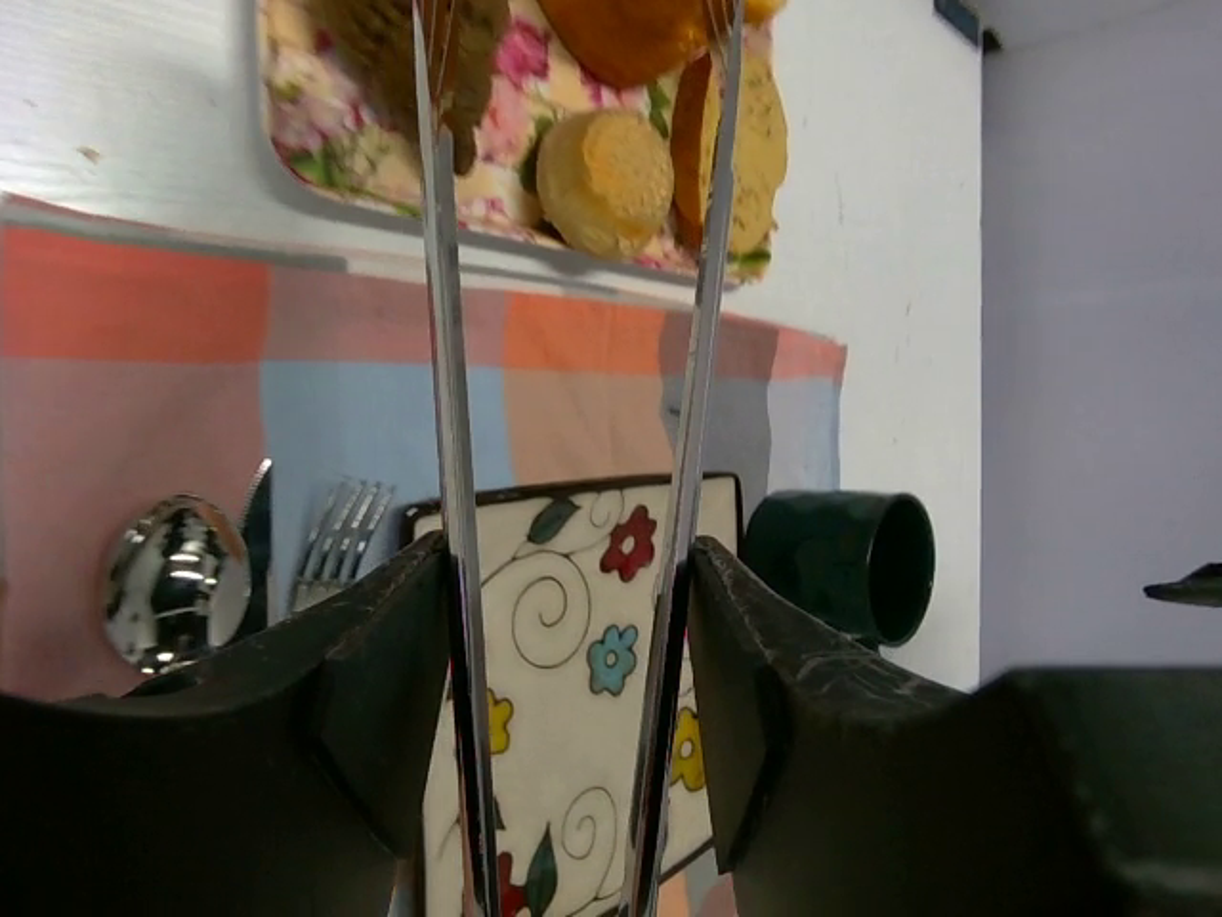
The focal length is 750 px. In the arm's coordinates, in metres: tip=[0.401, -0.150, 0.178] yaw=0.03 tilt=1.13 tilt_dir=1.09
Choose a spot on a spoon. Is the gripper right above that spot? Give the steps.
Spoon: at (180, 568)
Going straight down, the gripper lands at: (264, 520)
Offset right in the image ≈ -0.032 m
Offset up in the image ≈ -0.013 m
Image right, in the arm's axes = (cos(yaw), sin(yaw)) = (cos(0.03), sin(0.03)) = (1.000, 0.030)
Image up, in the arm's axes = (-sin(yaw), cos(yaw)) = (-0.030, 1.000)
Move = offset right × image right + offset up × image up = -0.032 × (1.000, 0.030) + (-0.013) × (-0.030, 1.000) = (-0.032, -0.014) m
New position = tip + move = (0.401, -0.150) + (-0.032, -0.014) = (0.369, -0.164) m
Distance to move = √((-0.032)² + (-0.014)²) = 0.035 m
Lined up (within 0.02 m)? 0.035 ≥ 0.02, so no
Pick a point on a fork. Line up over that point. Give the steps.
Fork: at (340, 533)
Going straight down, the gripper lands at: (264, 520)
Offset right in the image ≈ 0.026 m
Offset up in the image ≈ -0.006 m
Image right, in the arm's axes = (cos(yaw), sin(yaw)) = (cos(0.03), sin(0.03)) = (1.000, 0.030)
Image up, in the arm's axes = (-sin(yaw), cos(yaw)) = (-0.030, 1.000)
Move = offset right × image right + offset up × image up = 0.026 × (1.000, 0.030) + (-0.006) × (-0.030, 1.000) = (0.026, -0.005) m
New position = tip + move = (0.401, -0.150) + (0.026, -0.005) = (0.427, -0.155) m
Distance to move = √(0.026² + (-0.005)²) = 0.026 m
Lined up already (within 0.02 m)? 0.026 ≥ 0.02, so no
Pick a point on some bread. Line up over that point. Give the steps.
Bread: at (604, 176)
Going straight down, the gripper lands at: (264, 520)
Offset right in the image ≈ 0.119 m
Offset up in the image ≈ 0.140 m
Image right, in the arm's axes = (cos(yaw), sin(yaw)) = (cos(0.03), sin(0.03)) = (1.000, 0.030)
Image up, in the arm's axes = (-sin(yaw), cos(yaw)) = (-0.030, 1.000)
Move = offset right × image right + offset up × image up = 0.119 × (1.000, 0.030) + 0.140 × (-0.030, 1.000) = (0.115, 0.144) m
New position = tip + move = (0.401, -0.150) + (0.115, 0.144) = (0.516, -0.006) m
Distance to move = √(0.115² + 0.144²) = 0.184 m
Lined up already (within 0.02 m)? 0.184 ≥ 0.02, so no
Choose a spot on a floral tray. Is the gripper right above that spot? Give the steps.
Floral tray: at (329, 138)
Going straight down, the gripper lands at: (264, 520)
Offset right in the image ≈ 0.019 m
Offset up in the image ≈ 0.137 m
Image right, in the arm's axes = (cos(yaw), sin(yaw)) = (cos(0.03), sin(0.03)) = (1.000, 0.030)
Image up, in the arm's axes = (-sin(yaw), cos(yaw)) = (-0.030, 1.000)
Move = offset right × image right + offset up × image up = 0.019 × (1.000, 0.030) + 0.137 × (-0.030, 1.000) = (0.015, 0.138) m
New position = tip + move = (0.401, -0.150) + (0.015, 0.138) = (0.416, -0.012) m
Distance to move = √(0.015² + 0.138²) = 0.139 m
Lined up (within 0.02 m)? 0.139 ≥ 0.02, so no
